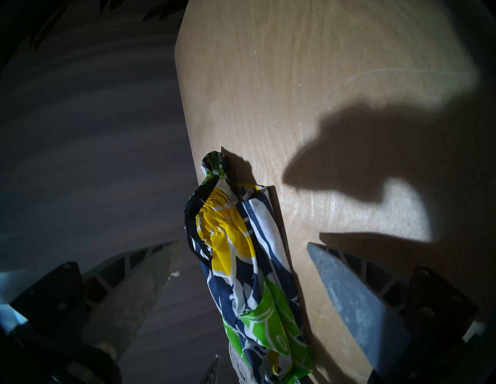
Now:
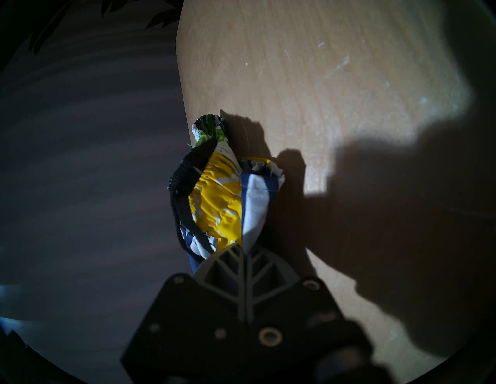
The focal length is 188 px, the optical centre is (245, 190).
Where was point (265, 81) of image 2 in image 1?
[241, 133]
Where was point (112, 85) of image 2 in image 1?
[111, 78]
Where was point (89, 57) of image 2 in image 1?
[89, 51]
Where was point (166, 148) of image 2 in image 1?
[164, 137]
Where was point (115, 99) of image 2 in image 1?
[115, 92]
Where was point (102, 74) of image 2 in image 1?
[102, 67]
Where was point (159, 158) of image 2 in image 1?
[158, 147]
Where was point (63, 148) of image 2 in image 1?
[67, 139]
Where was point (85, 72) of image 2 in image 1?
[86, 65]
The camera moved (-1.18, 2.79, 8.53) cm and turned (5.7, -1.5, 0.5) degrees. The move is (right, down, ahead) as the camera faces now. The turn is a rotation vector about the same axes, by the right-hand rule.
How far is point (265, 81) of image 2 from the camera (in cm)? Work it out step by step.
Same point in image 1: (241, 133)
Lens distortion: small
With the camera's turn undone = (241, 133) rotated by (-5.7, 1.5, -0.5) degrees = (246, 153)
Shift in y = 153 - 81 = 72 px
Pixels from centre = 153 - 190 = -37 px
Depth = (focal length * move down - pixels from centre * move ahead) / shift = (188 * 2.79 - (-37) * 8.53) / 72 = (524.52 - (-315.61)) / 72 = 840.13 / 72 = 11.7 cm
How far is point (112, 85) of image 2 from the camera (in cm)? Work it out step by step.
Same point in image 1: (111, 78)
Lens distortion: too large to triangulate
Depth by eye ≈ 70.8 cm
